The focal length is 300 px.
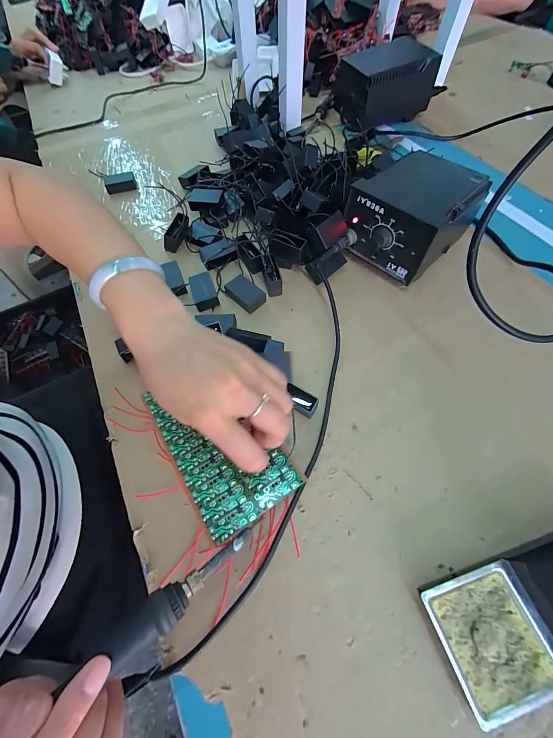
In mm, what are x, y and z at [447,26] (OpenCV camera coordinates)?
(295, -595, 492)

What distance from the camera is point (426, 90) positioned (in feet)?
1.719

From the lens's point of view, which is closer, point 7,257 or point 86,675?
point 86,675

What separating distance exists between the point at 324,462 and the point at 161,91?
0.867 meters

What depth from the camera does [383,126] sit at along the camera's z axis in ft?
1.789

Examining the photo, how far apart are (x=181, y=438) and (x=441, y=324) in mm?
317

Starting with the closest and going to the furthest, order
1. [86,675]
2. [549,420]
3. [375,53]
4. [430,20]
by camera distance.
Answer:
[86,675]
[549,420]
[375,53]
[430,20]

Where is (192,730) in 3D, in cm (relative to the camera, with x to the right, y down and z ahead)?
(-5.9, 24.6, 22.0)

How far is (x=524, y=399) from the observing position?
31.0cm

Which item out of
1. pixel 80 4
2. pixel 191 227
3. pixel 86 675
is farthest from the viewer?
pixel 80 4

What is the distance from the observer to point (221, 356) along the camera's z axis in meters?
0.207

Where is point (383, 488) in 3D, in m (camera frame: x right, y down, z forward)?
(0.095, 0.106, 0.283)

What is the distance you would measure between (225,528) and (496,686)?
0.203 m

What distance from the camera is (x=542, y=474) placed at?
0.285 metres

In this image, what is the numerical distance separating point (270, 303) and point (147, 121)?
550 millimetres

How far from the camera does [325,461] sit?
0.292 meters

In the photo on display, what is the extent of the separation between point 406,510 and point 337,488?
60 millimetres

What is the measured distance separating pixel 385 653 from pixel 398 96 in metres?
0.761

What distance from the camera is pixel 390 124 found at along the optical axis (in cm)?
54.8

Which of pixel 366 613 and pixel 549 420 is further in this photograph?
pixel 549 420

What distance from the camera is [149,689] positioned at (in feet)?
2.544

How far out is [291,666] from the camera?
0.760 feet

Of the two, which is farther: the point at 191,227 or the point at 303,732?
the point at 191,227
